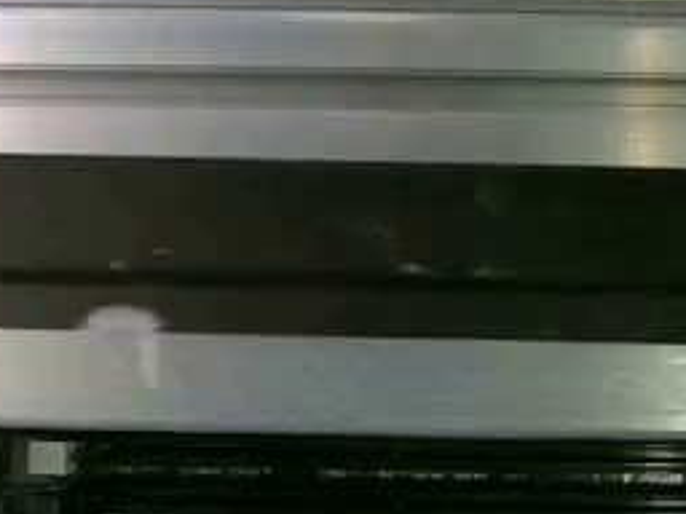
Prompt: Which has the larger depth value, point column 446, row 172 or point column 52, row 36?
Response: Point column 52, row 36

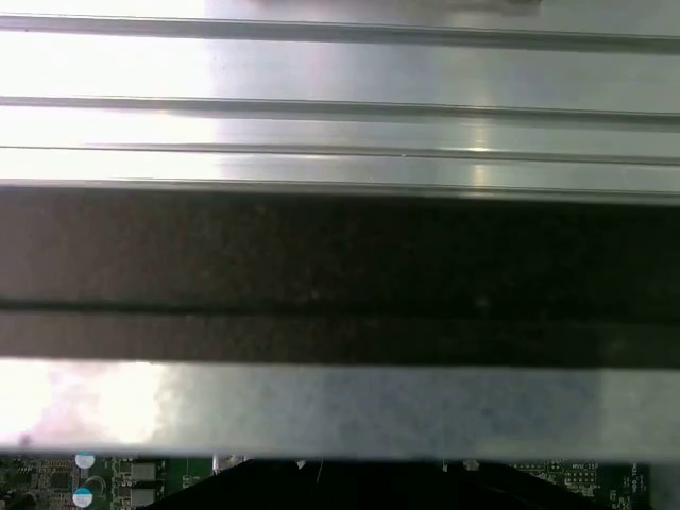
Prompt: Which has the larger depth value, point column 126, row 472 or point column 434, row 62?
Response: Point column 434, row 62

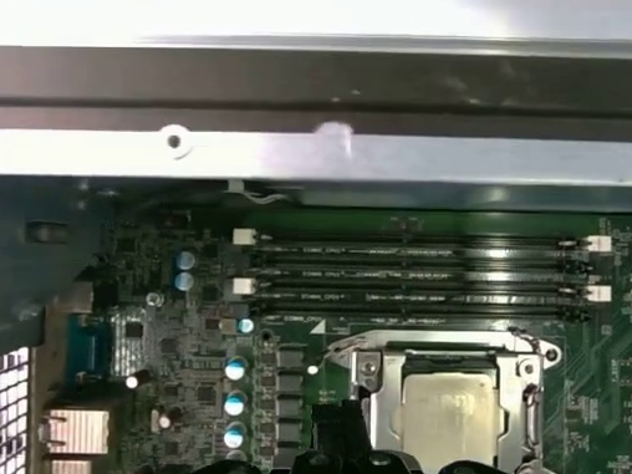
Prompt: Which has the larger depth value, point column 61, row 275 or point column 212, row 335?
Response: Point column 212, row 335

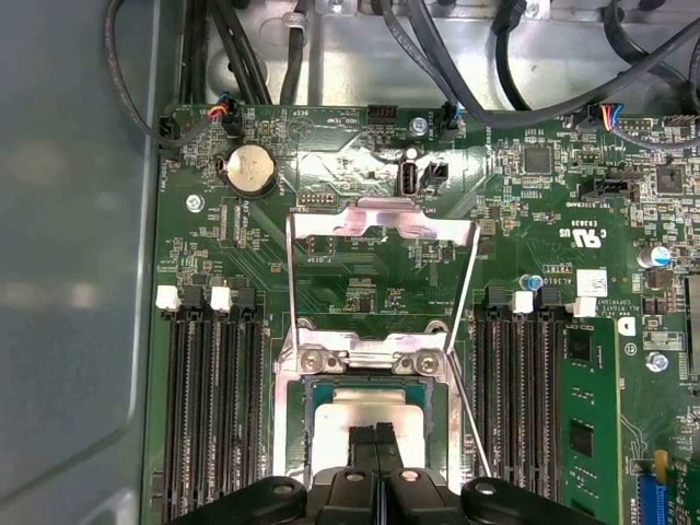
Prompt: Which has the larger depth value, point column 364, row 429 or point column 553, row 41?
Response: Point column 553, row 41

